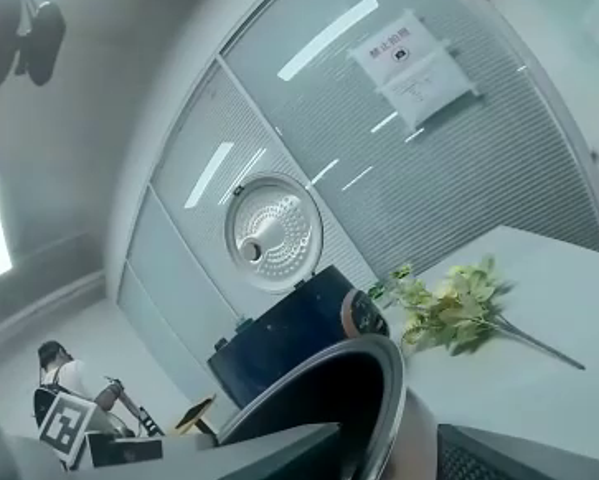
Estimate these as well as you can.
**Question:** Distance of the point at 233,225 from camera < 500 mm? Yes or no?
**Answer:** no

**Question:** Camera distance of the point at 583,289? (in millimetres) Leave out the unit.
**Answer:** 179

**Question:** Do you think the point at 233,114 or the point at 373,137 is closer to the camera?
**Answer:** point at 373,137

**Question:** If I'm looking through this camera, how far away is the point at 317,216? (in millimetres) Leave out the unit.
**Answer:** 516

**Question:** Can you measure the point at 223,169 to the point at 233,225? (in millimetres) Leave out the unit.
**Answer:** 1067

